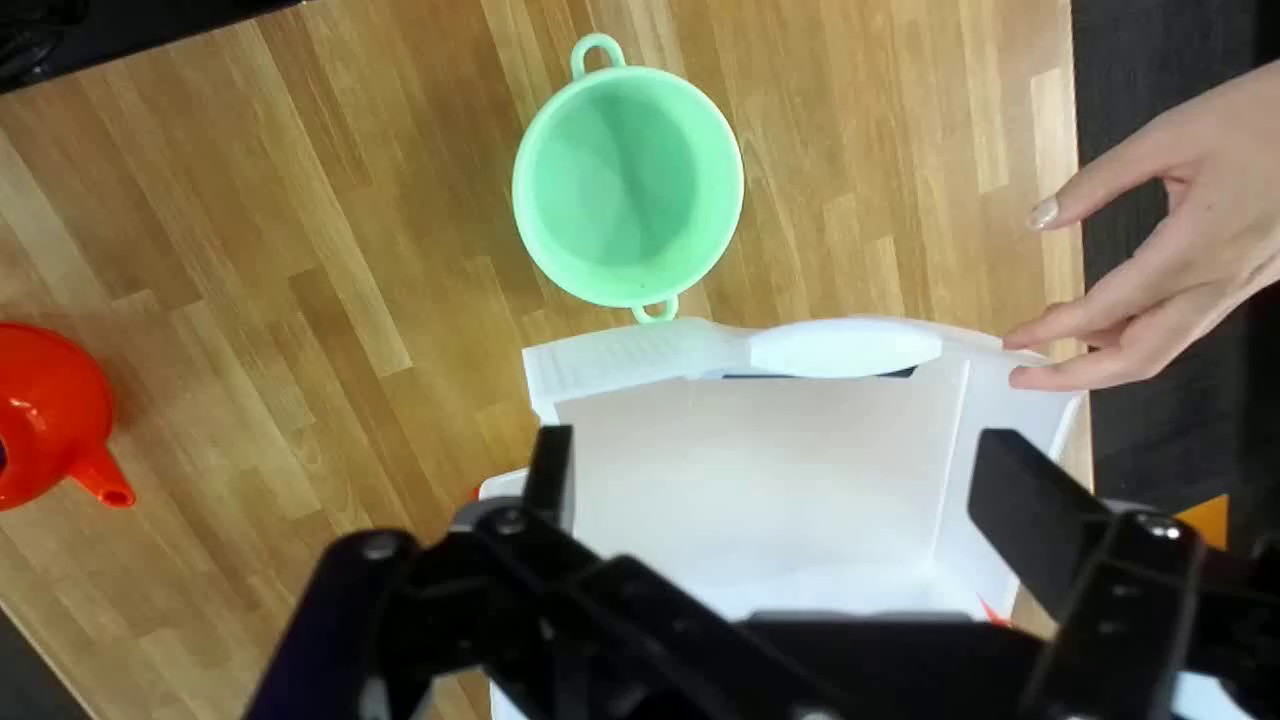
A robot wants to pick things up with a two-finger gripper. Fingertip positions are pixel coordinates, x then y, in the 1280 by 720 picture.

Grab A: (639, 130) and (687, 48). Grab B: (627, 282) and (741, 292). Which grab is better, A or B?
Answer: A

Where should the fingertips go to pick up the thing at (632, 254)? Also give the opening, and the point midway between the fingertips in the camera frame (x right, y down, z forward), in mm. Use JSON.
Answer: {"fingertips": [[558, 295], [611, 202]], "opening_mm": 74, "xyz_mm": [-38, -78, 501]}

